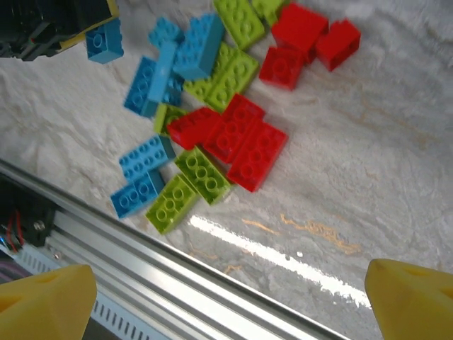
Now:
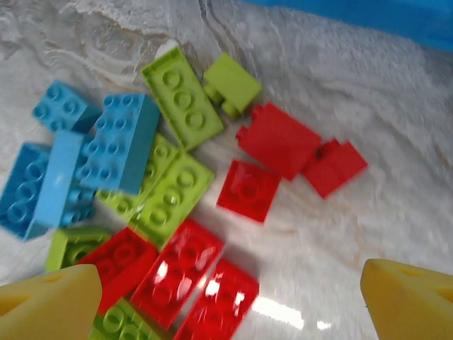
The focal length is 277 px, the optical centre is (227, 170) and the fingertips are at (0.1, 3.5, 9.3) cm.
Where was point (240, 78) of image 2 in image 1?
out of view
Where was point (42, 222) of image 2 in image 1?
[152, 100]
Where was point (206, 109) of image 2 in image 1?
[253, 19]
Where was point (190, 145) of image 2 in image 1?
[243, 45]
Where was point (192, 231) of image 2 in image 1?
[243, 101]
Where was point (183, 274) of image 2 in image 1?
[236, 129]
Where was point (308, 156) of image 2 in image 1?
[317, 33]
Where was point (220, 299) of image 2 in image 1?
[260, 144]
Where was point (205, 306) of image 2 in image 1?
[250, 149]
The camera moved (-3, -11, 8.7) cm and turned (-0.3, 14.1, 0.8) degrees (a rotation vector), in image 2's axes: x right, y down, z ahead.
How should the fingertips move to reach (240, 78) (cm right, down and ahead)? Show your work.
Same point in image 1: out of view, so can't triangulate
Estimated depth ≈ 16.1 cm
Right of the camera = (x - centre x) × depth / focal length = (240 - 227) × 16.1 / 277 = 0.8 cm
Down from the camera = (y - centre y) × depth / focal length = (78 - 170) × 16.1 / 277 = -5.3 cm
Offset = (right, down, depth) - fingertips = (0.8, -5.3, 16.1) - (0.1, 3.5, 9.3) = (0.7, -8.8, 6.8) cm
Would the fingertips close on that exact spot? no
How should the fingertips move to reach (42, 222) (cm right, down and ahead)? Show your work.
Same point in image 1: (152, 100)
Lens distortion: small
Without the rotation = (152, 100) rotated by (0.3, -14.1, -0.8) degrees = (71, 93)
Shift in y = 93 - 222 = -129 px
Pixels from centre = 93 - 170 = -77 px
Depth = (focal length × move down - pixels from centre × move ahead) / shift = (277 × (-11) - (-77) × 8.7) / (-129) = (-3047 - (-669.9)) / (-129) = -2377.1 / (-129) = 18.4 cm
Right of the camera ≈ -12.5 cm
Down from the camera ≈ 3.5 cm
Offset = (right, down, depth) - fingertips = (-12.5, 3.5, 18.4) - (0.1, 3.5, 9.3) = (-12.6, 0.0, 9.1) cm
Would the fingertips close on that exact spot? no
